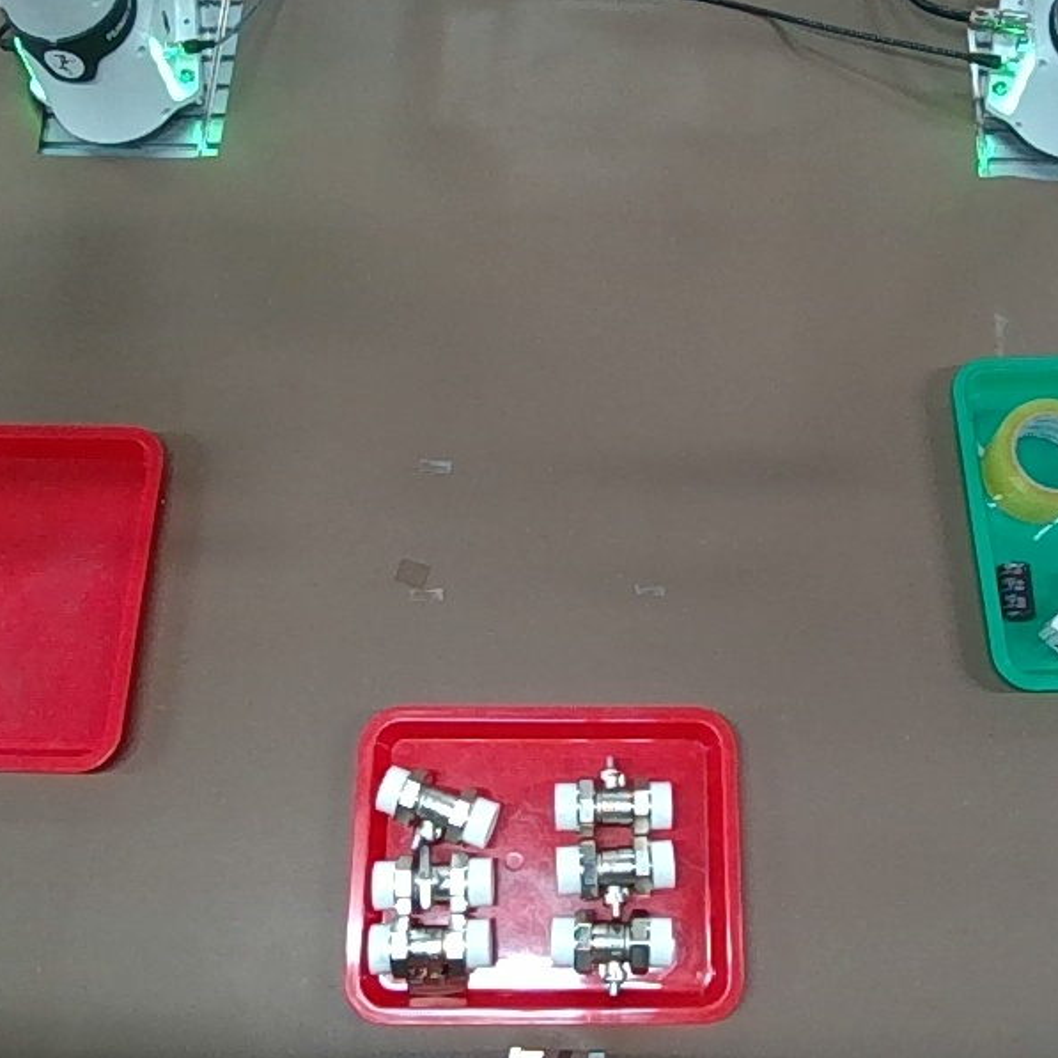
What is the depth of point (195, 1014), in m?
0.982
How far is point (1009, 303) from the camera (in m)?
1.201
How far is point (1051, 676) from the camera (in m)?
1.056
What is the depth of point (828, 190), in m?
1.246
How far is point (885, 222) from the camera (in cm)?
123.5
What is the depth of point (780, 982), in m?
0.992
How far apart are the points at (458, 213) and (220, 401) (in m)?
0.321
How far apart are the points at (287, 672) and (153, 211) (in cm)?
53.9
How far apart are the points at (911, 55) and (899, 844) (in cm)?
87.1
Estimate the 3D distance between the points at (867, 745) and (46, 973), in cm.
74.7
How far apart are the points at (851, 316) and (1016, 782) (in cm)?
49.1
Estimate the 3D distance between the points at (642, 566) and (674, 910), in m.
0.317
